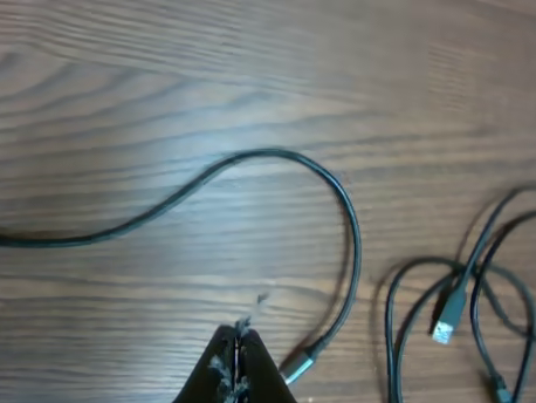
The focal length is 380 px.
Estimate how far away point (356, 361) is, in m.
0.270
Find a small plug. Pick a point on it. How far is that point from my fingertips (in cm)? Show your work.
Where the fingertips would meet: pixel (238, 346), depth ≈ 9.5 cm
Small plug: pixel (453, 309), depth ≈ 27.9 cm
Ahead = object depth - fingertip depth = 27.9 - 9.5 = 18.4 cm
Right of the fingertips ≈ 15.7 cm
Down from the fingertips ≈ 3.9 cm
Total distance = sqrt(ahead^2 + right^2 + down^2) = sqrt(18.4^2 + 15.7^2 + 3.9^2) = 24.5 cm
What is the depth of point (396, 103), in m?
0.268
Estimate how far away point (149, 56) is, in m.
0.221
